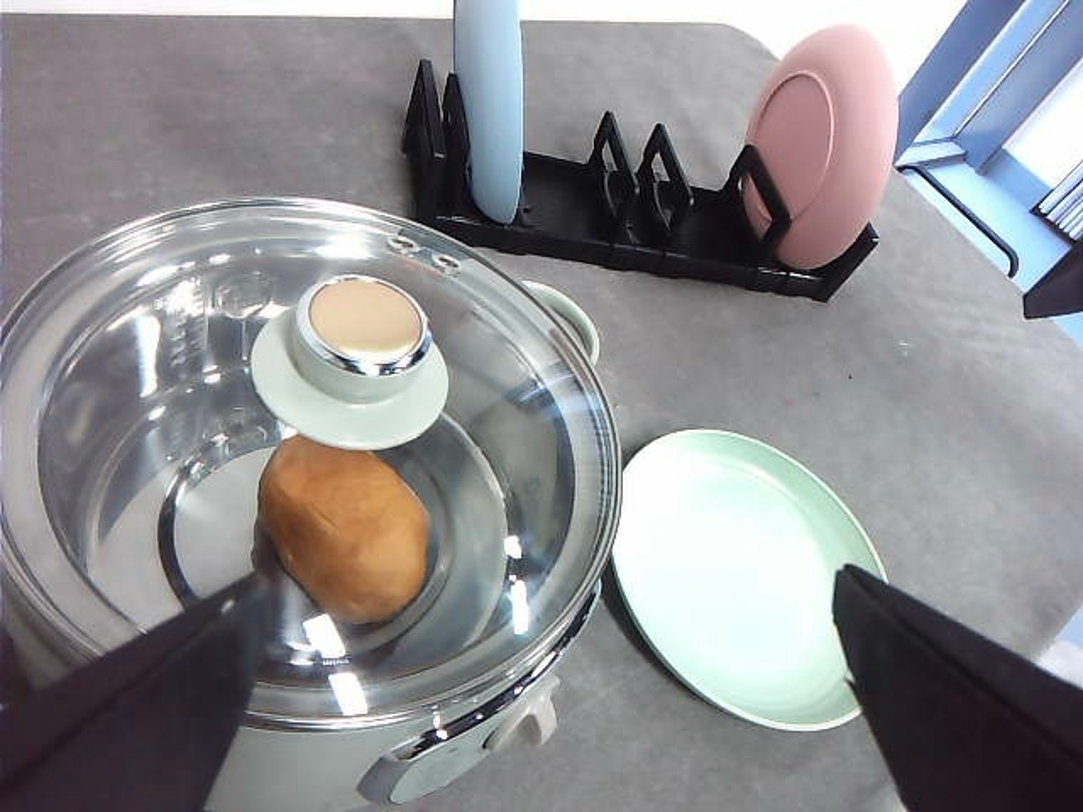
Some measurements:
The lid knob at (359, 330) has a depth from the camera of 26.7 cm.
For the lid knob at (359, 330), the width is 6.1 cm.
Comparing the potato at (342, 530) with the pink plate at (821, 142), the object at greater depth is the pink plate.
